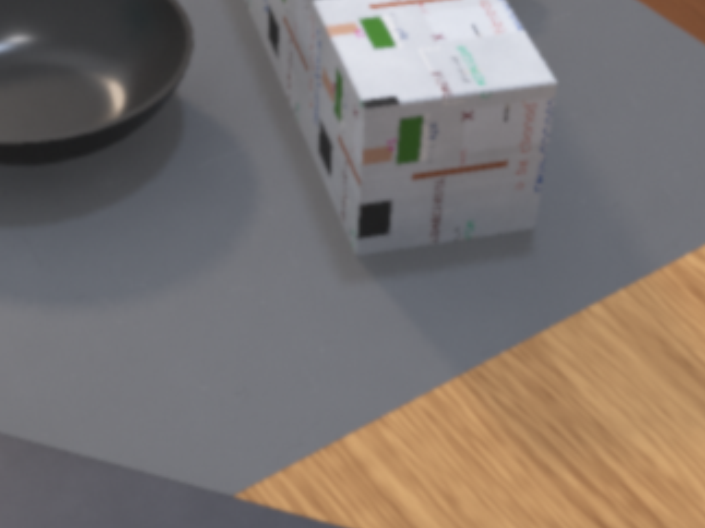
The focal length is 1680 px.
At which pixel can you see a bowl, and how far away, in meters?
(22, 55), 0.748 meters

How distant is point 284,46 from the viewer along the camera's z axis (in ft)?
2.39

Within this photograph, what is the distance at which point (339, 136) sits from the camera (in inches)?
25.93

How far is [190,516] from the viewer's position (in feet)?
1.79

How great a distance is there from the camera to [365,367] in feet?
2.02

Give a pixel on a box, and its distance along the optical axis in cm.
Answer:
(391, 44), 64.5 cm

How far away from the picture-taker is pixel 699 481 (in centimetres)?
58.2
